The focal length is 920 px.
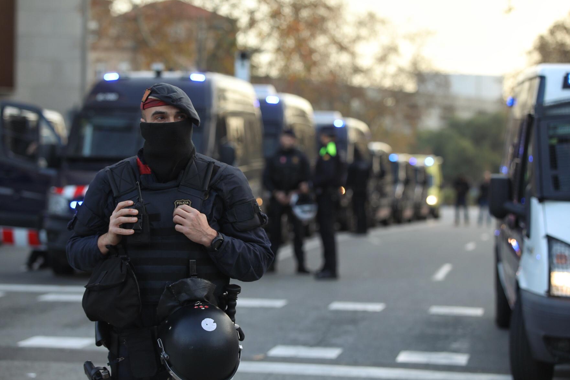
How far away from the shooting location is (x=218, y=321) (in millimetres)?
3351

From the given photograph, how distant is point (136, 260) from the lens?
357cm

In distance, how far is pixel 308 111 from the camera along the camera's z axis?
22.6m

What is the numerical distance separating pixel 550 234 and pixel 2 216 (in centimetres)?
924

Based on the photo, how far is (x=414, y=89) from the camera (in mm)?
59725

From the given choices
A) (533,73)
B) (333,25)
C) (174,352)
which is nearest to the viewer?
(174,352)

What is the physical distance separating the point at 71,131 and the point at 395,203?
67.7 feet

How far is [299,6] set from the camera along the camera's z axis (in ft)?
99.7

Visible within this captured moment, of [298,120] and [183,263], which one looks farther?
[298,120]

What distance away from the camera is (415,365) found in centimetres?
716

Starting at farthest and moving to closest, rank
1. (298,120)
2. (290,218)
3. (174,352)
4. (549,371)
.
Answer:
(298,120)
(290,218)
(549,371)
(174,352)

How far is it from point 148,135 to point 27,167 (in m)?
10.8

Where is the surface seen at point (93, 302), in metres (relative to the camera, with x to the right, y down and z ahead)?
(-0.72, 0.42, 3.48)

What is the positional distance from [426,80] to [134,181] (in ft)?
185

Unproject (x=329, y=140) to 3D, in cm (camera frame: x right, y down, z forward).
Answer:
(60, -67, 1262)

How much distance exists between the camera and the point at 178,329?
10.9 ft

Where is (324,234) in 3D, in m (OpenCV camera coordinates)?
(0.52, 0.59, 12.08)

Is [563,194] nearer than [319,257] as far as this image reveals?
Yes

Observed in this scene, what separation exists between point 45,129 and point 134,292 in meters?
14.8

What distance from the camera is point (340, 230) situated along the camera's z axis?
81.0 ft

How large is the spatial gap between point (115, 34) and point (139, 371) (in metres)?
32.9

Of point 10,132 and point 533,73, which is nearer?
point 533,73

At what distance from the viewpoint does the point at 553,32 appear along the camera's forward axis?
1813 cm
